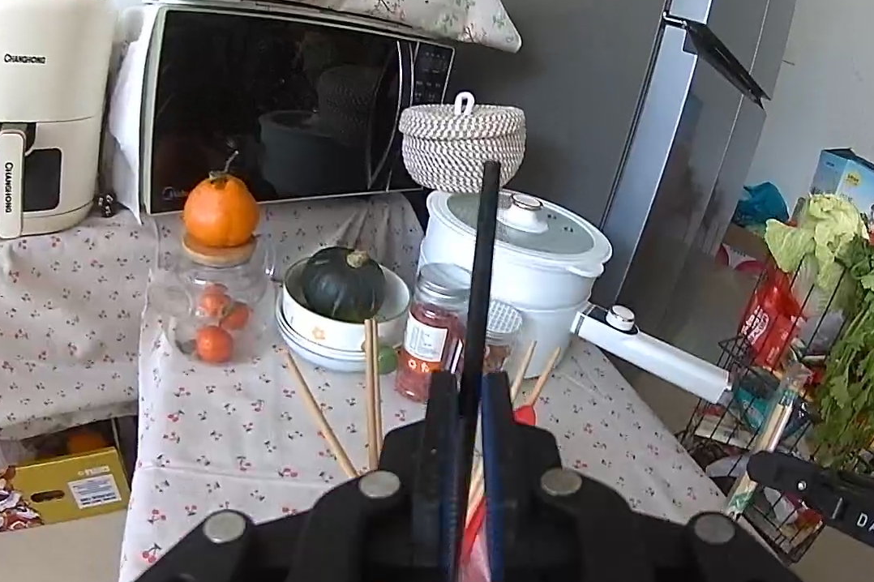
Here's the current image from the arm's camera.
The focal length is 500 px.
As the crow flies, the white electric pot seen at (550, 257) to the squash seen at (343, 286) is 9.0 inches.
